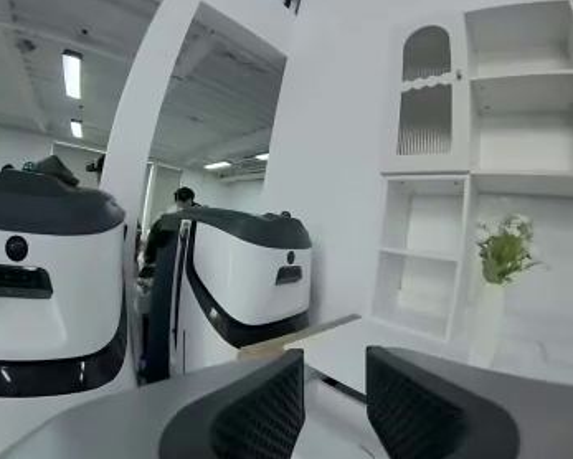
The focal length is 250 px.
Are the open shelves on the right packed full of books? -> No, there are no books on the shelves.
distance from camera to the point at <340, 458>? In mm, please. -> 411 mm or so.
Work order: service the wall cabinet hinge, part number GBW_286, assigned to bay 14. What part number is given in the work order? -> The part number is GBW_286.
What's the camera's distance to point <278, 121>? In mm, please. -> Looks like 1734 mm.
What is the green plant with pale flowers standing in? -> It is standing in a white vase.
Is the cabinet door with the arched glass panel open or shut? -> The cabinet door is shut.
